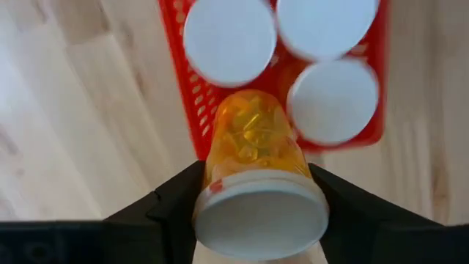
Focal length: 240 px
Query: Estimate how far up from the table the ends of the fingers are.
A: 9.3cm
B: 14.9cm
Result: A
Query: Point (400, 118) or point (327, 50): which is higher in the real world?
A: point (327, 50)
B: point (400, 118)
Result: A
